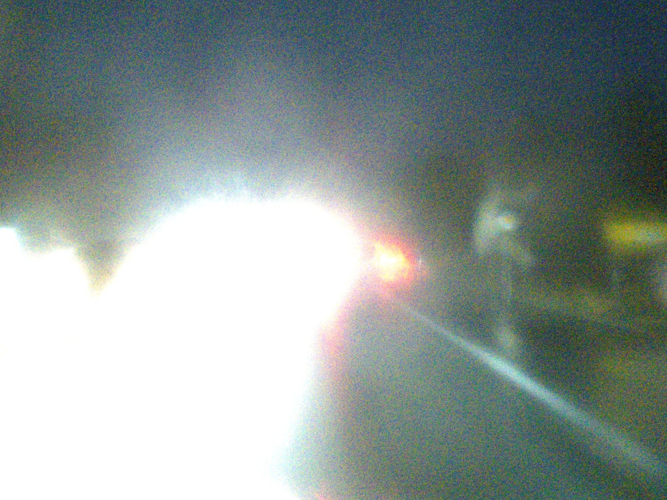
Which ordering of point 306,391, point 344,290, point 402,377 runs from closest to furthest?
point 306,391
point 402,377
point 344,290

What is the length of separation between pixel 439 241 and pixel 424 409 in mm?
20845

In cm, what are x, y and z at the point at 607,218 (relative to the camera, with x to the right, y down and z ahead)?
(681, -74, 1745)

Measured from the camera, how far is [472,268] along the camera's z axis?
27167 millimetres

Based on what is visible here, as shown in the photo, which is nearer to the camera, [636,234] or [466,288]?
[636,234]

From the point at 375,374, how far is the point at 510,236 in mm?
19458

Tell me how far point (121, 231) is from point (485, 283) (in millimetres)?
18194

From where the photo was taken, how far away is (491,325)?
1069 inches

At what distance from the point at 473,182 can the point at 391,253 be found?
23979 millimetres

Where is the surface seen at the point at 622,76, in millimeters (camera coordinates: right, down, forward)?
(7418, -4238, 17992)

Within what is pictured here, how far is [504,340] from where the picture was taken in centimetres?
2704

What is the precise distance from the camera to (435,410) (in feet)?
22.2

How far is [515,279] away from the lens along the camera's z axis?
88.4 feet

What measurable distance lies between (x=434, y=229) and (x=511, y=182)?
3391 mm

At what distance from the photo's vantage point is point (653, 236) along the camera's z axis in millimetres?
18273

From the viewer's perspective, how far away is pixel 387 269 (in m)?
50.7

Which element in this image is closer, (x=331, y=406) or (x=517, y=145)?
(x=331, y=406)

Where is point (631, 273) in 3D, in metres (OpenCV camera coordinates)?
(7.82, 0.59, 18.41)

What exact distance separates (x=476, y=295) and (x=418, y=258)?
2763 cm

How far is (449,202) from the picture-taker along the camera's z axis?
1083 inches

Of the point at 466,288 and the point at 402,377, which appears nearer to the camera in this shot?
the point at 402,377

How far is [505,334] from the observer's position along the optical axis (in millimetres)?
27134

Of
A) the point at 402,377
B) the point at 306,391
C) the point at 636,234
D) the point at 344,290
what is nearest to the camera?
the point at 306,391
